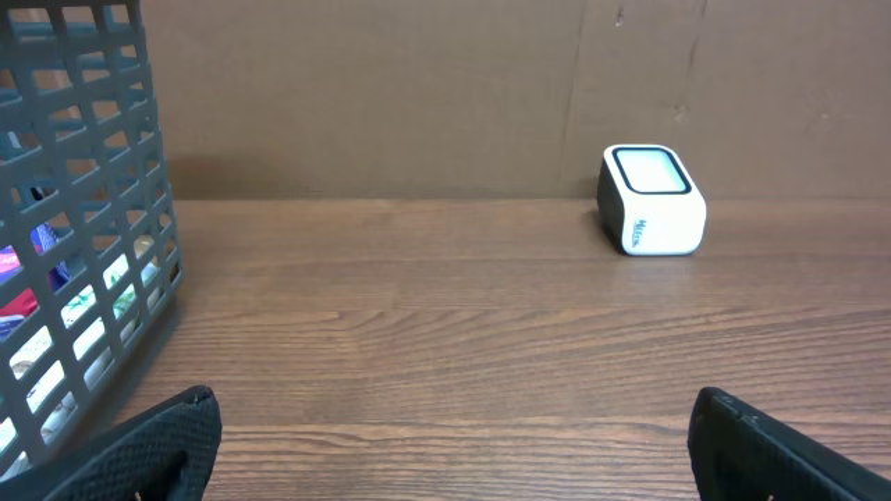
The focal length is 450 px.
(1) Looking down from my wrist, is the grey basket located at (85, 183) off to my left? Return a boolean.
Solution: True
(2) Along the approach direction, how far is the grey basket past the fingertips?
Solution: 18.6 cm in the pointing direction.
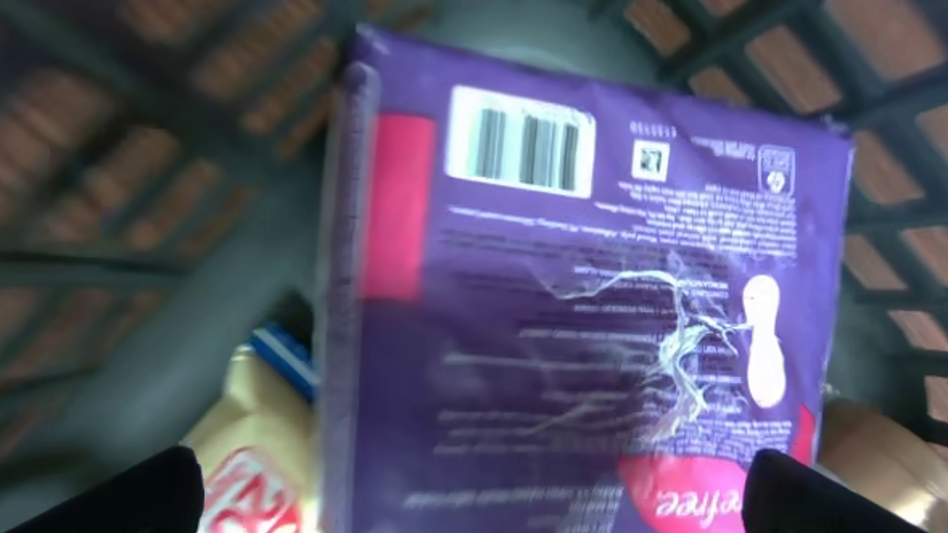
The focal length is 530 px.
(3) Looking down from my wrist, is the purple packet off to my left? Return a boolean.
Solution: False
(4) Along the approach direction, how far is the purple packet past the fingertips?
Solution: 3.3 cm in the pointing direction.
